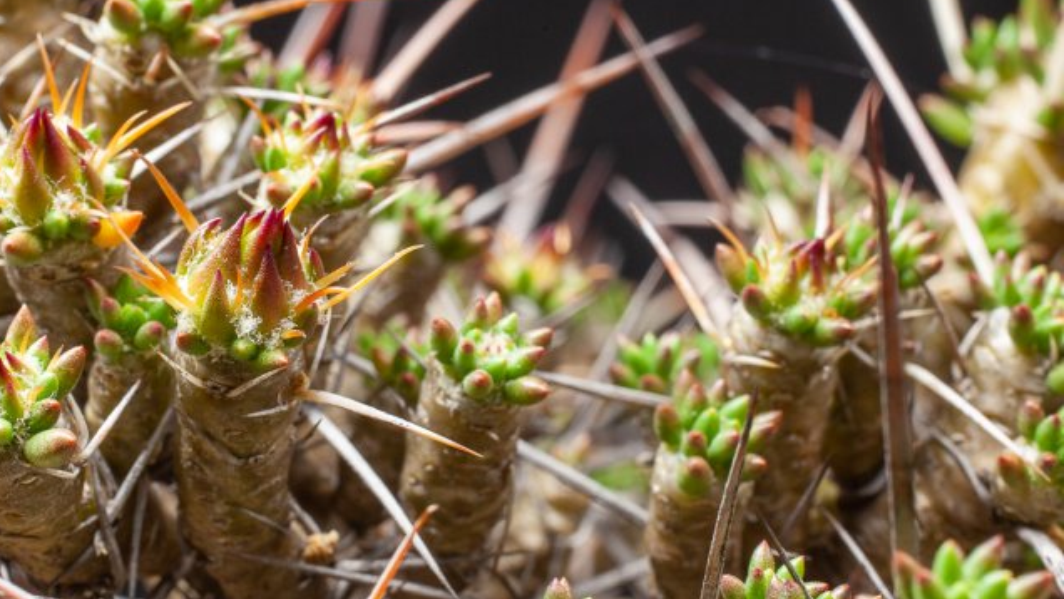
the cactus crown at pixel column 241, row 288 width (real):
0.5 in.
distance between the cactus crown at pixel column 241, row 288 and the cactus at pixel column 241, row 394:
0.4 in.
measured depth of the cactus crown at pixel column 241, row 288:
5.6 in.
